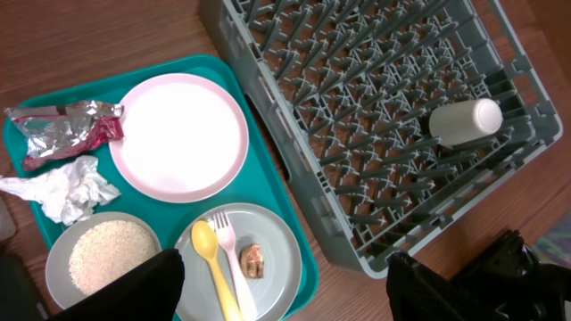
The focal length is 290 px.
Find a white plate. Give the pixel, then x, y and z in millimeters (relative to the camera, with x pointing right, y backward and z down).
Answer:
(178, 136), at (-156, -421, -35)

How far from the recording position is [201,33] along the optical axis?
463 mm

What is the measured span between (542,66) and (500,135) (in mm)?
262

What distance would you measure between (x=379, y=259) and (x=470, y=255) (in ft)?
0.871

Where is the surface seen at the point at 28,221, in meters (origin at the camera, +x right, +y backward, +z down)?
(-0.321, -0.358, 0.075)

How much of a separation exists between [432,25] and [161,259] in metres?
0.662

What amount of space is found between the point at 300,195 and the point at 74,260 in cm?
30.3

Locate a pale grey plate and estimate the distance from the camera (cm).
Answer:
[285,241], 44.2 cm

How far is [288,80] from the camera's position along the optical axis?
478 millimetres

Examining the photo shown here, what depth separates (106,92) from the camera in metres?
0.404

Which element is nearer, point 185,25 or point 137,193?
point 137,193

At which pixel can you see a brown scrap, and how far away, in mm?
[254,260], 412 mm

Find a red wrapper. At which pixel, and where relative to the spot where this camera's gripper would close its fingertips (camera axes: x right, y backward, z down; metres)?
(62, 132), offset (-0.265, -0.246, -0.068)

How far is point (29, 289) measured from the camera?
34.5 centimetres

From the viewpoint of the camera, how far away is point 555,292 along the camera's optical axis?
1.210ft

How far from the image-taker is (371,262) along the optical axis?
0.415 metres

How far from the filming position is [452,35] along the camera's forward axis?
601mm

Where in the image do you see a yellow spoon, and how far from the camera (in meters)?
[214,267], 0.399 meters

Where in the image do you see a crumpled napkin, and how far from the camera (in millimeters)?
(62,190), 351 millimeters

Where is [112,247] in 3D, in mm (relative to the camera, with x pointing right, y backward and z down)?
(-222, -368, 110)

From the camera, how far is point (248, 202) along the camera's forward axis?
1.396ft

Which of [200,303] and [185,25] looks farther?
[185,25]

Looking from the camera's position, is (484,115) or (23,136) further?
(484,115)
